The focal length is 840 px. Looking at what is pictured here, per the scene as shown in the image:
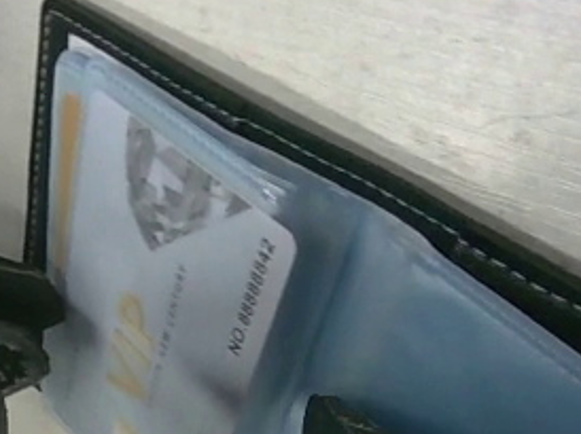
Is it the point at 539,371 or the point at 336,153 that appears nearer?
the point at 539,371

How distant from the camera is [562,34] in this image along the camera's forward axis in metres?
0.118

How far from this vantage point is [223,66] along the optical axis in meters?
0.154

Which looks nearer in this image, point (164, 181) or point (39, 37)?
point (164, 181)

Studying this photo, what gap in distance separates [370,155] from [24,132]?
0.095 m

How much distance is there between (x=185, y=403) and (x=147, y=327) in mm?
17

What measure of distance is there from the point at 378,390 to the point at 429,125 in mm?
42

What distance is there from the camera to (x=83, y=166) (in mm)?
166

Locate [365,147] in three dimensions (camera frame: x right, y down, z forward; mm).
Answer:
(12, -11, 140)

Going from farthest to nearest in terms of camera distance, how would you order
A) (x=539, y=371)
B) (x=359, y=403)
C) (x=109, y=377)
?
(x=109, y=377)
(x=359, y=403)
(x=539, y=371)

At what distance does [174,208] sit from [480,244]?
53mm

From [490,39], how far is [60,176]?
3.62 inches

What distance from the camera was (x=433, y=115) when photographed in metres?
0.131

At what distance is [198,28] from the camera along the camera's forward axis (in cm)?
15.5

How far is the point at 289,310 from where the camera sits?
0.458ft

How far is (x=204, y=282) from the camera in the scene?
149 mm

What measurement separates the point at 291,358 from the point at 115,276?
4.3cm

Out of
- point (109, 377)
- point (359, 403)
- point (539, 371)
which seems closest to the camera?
point (539, 371)

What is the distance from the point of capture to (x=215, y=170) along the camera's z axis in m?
0.141

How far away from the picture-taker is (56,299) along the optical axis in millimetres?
182

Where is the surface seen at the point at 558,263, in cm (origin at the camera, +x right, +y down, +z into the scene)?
(3.8, 0.7, 12.5)

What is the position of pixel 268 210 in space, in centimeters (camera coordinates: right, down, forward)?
(-0.4, -0.1, 13.5)

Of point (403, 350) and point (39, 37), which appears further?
point (39, 37)
